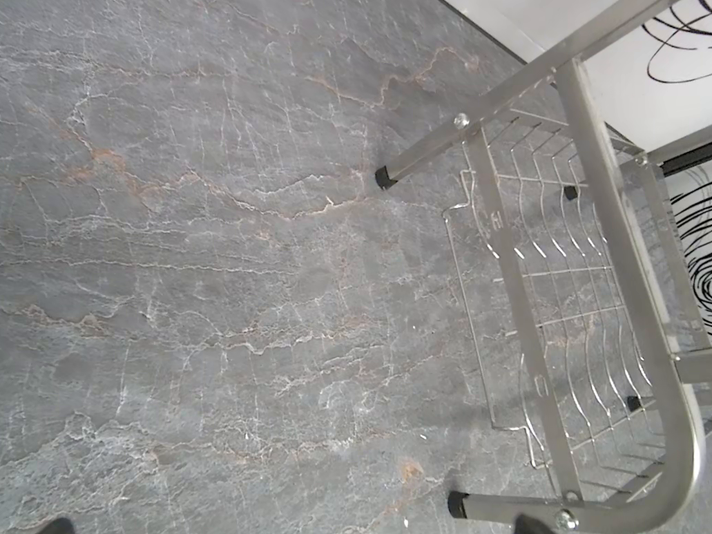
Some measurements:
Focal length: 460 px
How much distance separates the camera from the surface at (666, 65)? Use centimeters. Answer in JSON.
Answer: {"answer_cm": 69.3}
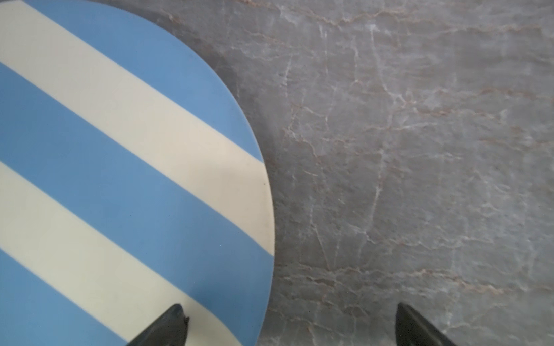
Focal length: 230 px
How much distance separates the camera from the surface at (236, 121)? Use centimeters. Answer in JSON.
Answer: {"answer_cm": 10.5}
